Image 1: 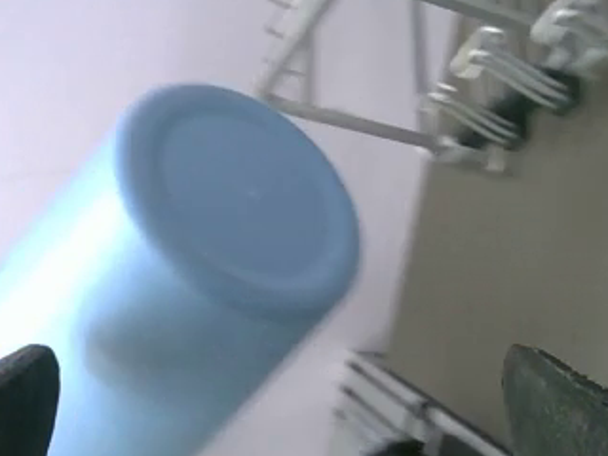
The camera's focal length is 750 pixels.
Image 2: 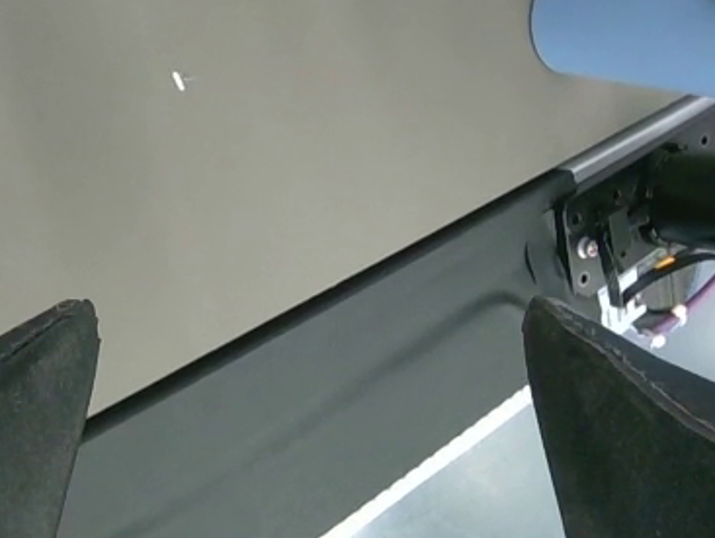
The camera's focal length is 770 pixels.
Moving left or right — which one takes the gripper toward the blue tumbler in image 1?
Left.
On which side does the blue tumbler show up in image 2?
Right.
